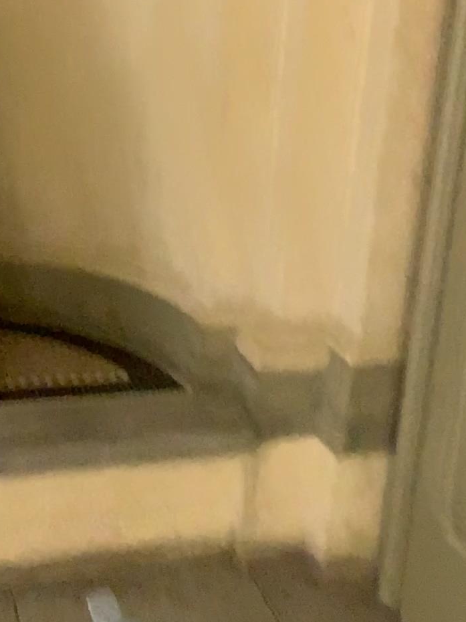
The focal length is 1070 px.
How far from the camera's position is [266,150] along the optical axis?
10.6ft

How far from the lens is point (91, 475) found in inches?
126

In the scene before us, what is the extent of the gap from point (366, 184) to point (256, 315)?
577 mm

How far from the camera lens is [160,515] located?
3.37 metres

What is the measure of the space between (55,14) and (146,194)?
0.70 metres

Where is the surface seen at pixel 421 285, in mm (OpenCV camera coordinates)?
(520, -71, 2955)

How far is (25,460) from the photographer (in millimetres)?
3083

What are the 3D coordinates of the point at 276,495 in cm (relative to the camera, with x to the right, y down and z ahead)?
(14, 59, 345)

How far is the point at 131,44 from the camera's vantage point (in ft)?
11.7

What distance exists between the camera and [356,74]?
305 cm

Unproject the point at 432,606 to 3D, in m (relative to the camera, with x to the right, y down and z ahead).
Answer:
(0.56, 0.83, 3.02)

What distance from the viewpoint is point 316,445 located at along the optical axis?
3390 mm

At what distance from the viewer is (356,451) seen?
132 inches

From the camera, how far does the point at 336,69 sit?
121 inches
